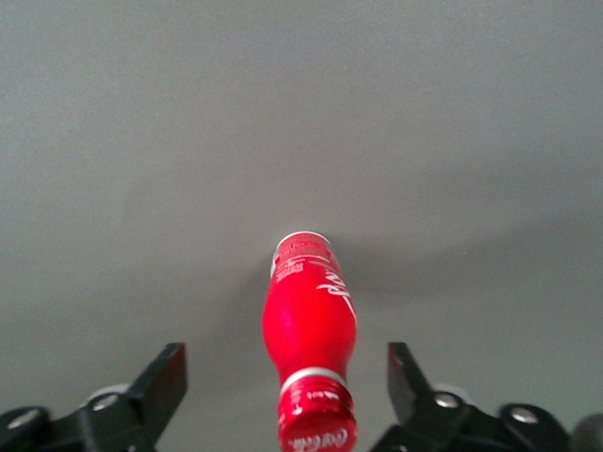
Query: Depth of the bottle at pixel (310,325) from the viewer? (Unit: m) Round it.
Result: About 0.17 meters.
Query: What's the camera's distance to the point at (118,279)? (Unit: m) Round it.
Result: About 0.30 meters.
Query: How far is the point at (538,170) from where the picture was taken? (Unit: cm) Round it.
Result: About 30 centimeters.
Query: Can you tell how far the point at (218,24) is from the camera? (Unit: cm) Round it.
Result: About 26 centimeters.
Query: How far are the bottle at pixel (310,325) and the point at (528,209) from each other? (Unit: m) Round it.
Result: About 0.24 meters.
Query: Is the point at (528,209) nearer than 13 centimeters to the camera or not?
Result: No.
